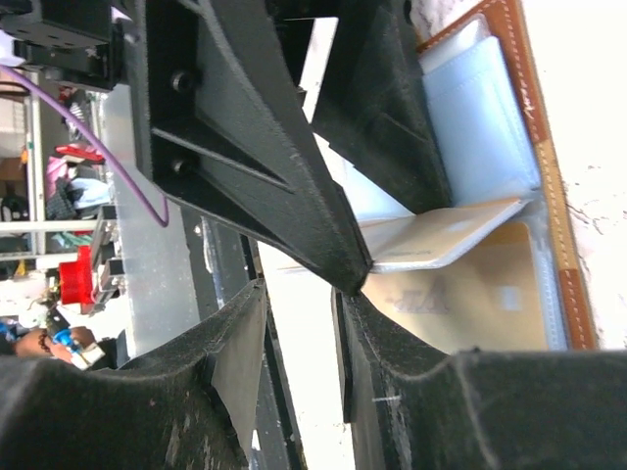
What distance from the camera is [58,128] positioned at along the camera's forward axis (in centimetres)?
212.7

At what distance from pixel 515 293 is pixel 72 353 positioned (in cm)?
100.2

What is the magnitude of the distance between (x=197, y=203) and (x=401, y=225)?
0.079 meters

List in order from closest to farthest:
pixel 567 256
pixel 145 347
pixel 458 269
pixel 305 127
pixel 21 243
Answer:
pixel 305 127 < pixel 567 256 < pixel 458 269 < pixel 145 347 < pixel 21 243

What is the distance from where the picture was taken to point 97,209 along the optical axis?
1.897 meters

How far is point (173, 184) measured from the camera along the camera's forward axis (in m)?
0.132

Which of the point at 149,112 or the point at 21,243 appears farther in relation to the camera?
the point at 21,243

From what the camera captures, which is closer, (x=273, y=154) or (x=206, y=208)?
(x=273, y=154)

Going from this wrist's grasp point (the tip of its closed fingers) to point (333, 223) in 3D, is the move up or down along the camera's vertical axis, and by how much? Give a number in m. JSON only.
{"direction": "up", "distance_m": 0.023}

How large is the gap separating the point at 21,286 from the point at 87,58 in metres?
0.779

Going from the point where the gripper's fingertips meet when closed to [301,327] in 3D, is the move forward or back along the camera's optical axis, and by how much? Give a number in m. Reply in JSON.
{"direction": "forward", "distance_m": 0.113}

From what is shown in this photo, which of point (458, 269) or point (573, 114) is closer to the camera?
point (573, 114)

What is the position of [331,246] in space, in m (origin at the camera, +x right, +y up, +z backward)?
(0.004, -0.002, -0.114)

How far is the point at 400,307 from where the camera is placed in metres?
0.189

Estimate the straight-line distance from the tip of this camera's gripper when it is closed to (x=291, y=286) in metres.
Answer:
0.121

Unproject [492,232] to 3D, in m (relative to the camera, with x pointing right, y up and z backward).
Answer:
(0.067, 0.002, -0.147)

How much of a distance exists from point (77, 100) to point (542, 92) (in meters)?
2.729

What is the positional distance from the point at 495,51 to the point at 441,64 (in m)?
0.021

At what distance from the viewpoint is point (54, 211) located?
1.812 meters

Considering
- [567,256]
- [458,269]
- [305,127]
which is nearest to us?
[305,127]

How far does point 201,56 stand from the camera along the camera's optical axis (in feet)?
0.362

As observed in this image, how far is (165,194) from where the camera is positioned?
5.13 inches

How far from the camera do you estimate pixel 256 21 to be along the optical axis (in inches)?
3.73

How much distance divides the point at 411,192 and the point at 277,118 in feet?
0.265

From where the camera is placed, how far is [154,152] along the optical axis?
0.122 meters

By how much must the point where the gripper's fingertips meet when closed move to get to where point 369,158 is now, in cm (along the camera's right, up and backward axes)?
(2.9, 5.4, -1.9)

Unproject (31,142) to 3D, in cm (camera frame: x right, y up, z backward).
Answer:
(-141.7, 47.5, -188.7)
